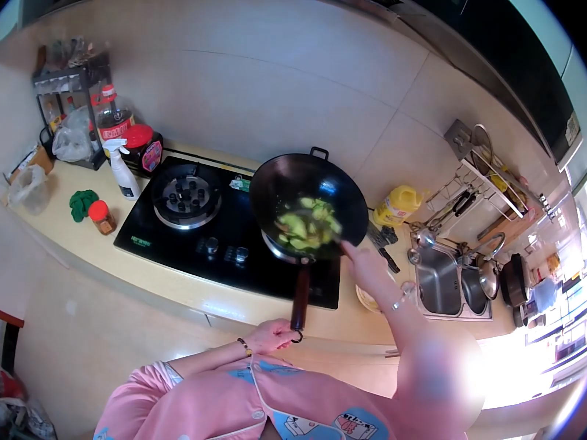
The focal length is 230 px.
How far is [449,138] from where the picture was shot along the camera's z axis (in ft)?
1.93

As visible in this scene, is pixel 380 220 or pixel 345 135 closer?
pixel 345 135

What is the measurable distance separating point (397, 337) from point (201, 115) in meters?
0.91

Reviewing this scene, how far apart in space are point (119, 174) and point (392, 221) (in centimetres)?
103.8

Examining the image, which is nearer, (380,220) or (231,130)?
(231,130)

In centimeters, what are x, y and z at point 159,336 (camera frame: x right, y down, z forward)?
(-68.6, 61.4, 91.1)

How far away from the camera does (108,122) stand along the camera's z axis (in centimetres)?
52.8

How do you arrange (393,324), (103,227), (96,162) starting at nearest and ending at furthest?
(393,324), (103,227), (96,162)

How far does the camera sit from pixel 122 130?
0.59 m

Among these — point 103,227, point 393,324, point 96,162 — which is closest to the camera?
point 393,324

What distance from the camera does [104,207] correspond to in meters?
0.51

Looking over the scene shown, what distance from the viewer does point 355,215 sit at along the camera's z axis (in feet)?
2.23

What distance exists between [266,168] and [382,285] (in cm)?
45.6

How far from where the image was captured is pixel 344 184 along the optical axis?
2.348 ft

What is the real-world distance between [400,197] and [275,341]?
0.68m

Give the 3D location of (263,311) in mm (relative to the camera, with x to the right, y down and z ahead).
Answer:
(-84, 268, 623)

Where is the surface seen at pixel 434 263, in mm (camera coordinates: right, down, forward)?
(852, 252, 1148)

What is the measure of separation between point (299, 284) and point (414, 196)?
59.6 cm

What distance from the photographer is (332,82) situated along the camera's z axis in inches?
22.37

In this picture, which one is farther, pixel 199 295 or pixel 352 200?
pixel 352 200

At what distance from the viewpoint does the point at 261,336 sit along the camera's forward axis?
1.252 feet

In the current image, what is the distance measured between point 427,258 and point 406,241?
0.43 meters

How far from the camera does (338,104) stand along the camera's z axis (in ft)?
2.05
